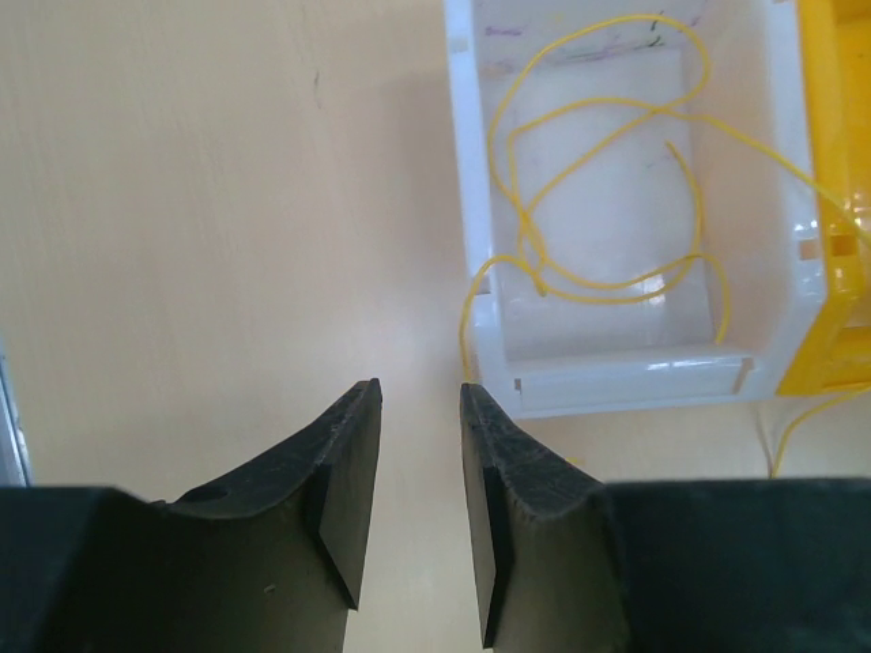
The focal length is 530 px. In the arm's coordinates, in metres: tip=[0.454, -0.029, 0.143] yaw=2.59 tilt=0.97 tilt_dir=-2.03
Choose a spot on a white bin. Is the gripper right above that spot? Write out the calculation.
White bin: pixel (561, 374)
Spot straight below the gripper: (460, 382)
Error right in the image: about 0.045 m
Error up in the image: about 0.004 m
Image right, in the arm's axes = (cos(yaw), sin(yaw)) = (cos(2.59), sin(2.59)) = (-0.852, 0.524)
Image up, in the arm's axes = (-sin(yaw), cos(yaw)) = (-0.524, -0.852)
Move = error right * image right + error up * image up = 0.045 * (-0.852, 0.524) + 0.004 * (-0.524, -0.852) = (-0.040, 0.020) m
Target = tip + move = (0.454, -0.029) + (-0.040, 0.020) = (0.414, -0.009) m
Distance to move = sqrt((-0.040)^2 + 0.020^2) = 0.045 m
Lined up (within 0.02 m)? 0.045 >= 0.02, so no
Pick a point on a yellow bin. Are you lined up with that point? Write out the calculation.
Yellow bin: pixel (833, 359)
Spot straight below the gripper: (460, 382)
Error right in the image: about 0.150 m
Error up in the image: about 0.009 m
Image right, in the arm's axes = (cos(yaw), sin(yaw)) = (cos(2.59), sin(2.59)) = (-0.852, 0.524)
Image up, in the arm's axes = (-sin(yaw), cos(yaw)) = (-0.524, -0.852)
Move = error right * image right + error up * image up = 0.150 * (-0.852, 0.524) + 0.009 * (-0.524, -0.852) = (-0.133, 0.071) m
Target = tip + move = (0.454, -0.029) + (-0.133, 0.071) = (0.321, 0.042) m
Distance to move = sqrt((-0.133)^2 + 0.071^2) = 0.151 m
Lined up (within 0.02 m)? 0.151 >= 0.02, so no
